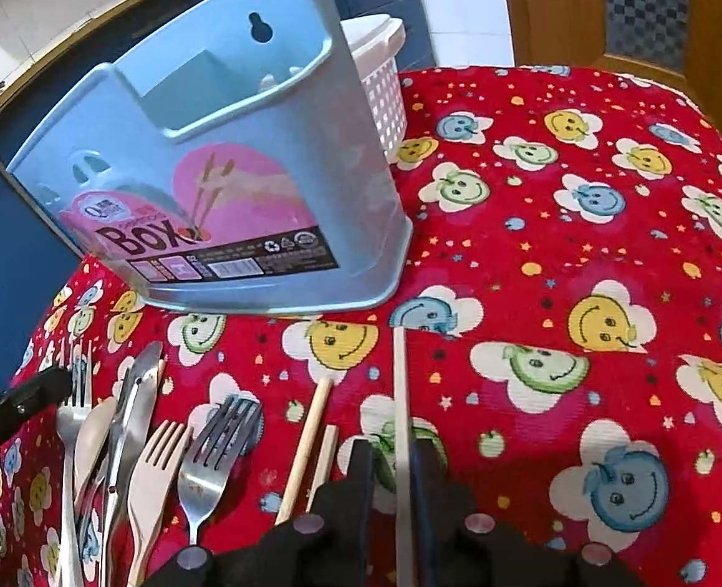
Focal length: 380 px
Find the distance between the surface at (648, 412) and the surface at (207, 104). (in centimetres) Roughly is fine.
That's roughly 20 centimetres.
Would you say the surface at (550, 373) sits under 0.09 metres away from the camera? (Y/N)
N
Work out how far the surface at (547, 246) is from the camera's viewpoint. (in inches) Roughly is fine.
Roughly 6 inches from the viewpoint.
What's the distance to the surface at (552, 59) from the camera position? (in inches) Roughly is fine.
It's about 37 inches away.
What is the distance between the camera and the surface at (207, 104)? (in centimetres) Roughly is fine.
Approximately 14 centimetres.
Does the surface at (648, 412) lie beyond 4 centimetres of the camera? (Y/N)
Y
